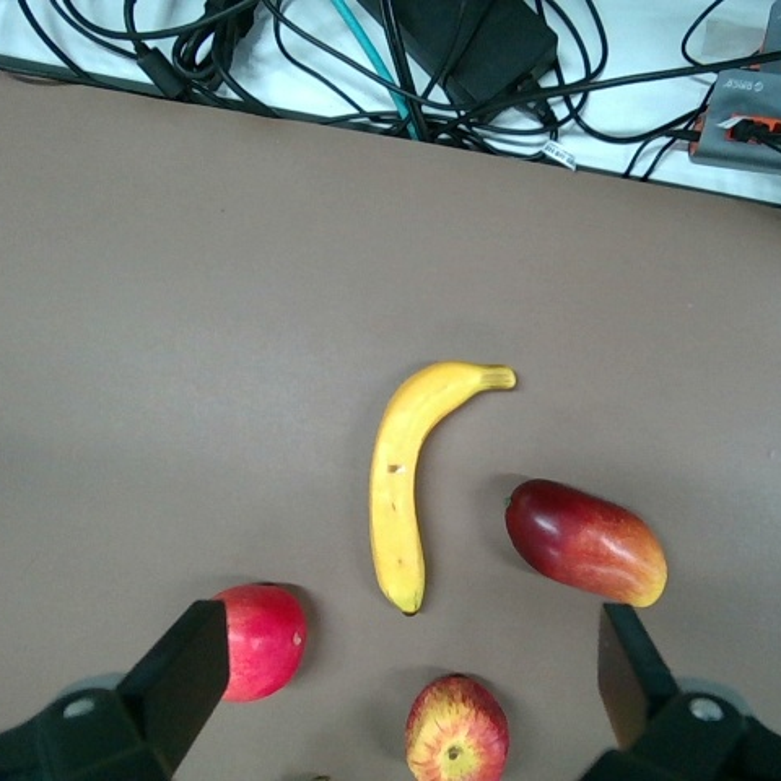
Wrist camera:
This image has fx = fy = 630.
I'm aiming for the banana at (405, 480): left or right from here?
From what I can see, left.
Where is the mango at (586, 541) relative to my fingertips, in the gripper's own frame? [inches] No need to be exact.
The gripper should go 4 in right, 2 in down and 10 in forward.
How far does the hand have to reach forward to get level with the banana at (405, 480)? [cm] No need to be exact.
28 cm ahead.
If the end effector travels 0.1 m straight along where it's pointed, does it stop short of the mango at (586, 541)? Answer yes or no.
Yes
